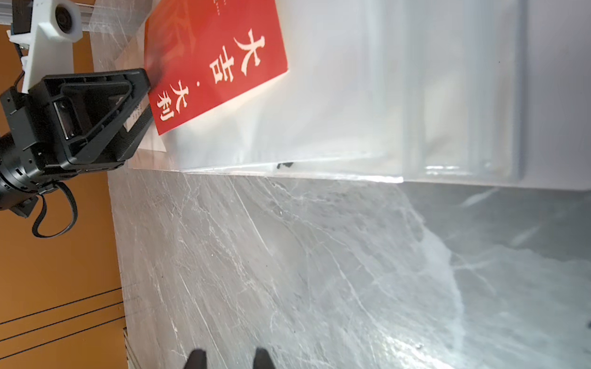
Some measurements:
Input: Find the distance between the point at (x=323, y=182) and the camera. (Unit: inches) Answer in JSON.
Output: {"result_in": 6.8}
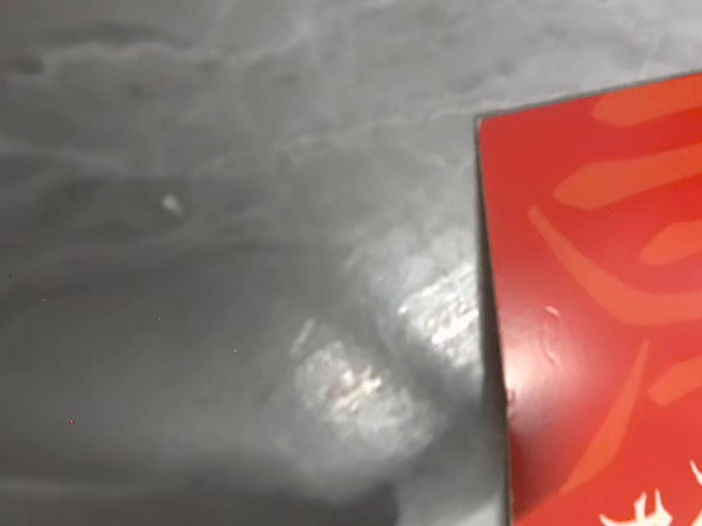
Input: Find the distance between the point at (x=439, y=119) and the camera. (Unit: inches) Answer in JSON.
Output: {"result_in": 3.2}
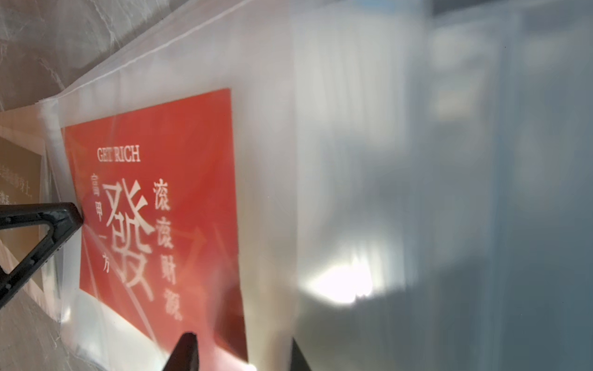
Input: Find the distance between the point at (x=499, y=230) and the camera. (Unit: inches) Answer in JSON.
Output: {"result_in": 3.0}
